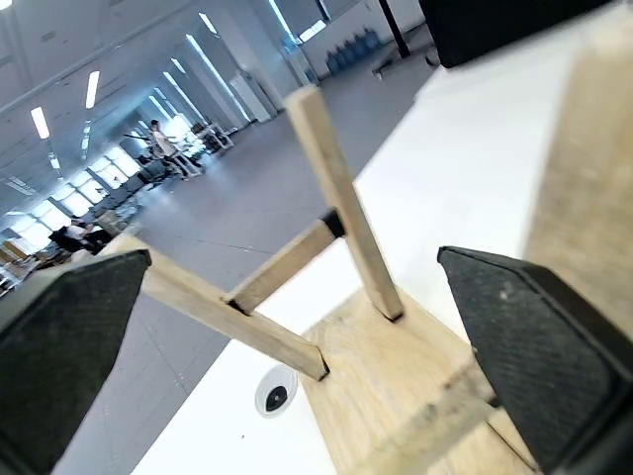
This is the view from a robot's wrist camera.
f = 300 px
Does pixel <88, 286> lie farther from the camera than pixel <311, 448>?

no

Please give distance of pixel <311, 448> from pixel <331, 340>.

about 10.6 centimetres

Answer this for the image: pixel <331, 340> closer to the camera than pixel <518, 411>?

no

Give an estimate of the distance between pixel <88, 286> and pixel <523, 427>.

about 10.1 centimetres

